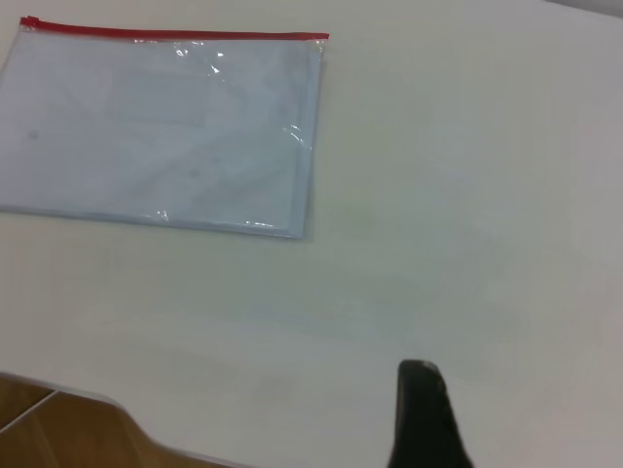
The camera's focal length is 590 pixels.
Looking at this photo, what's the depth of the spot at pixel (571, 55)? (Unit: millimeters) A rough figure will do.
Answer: 650 mm from the camera.
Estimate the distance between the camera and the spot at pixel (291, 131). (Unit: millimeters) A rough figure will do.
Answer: About 583 mm.
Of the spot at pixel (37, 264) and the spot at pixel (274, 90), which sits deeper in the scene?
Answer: The spot at pixel (274, 90) is further.
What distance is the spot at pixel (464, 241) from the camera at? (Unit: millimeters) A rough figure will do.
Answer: The depth is 533 mm.
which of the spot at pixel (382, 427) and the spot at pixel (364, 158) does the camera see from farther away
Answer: Looks like the spot at pixel (364, 158).
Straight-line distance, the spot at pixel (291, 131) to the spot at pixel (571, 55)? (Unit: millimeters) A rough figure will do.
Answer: Somewhere around 324 mm.
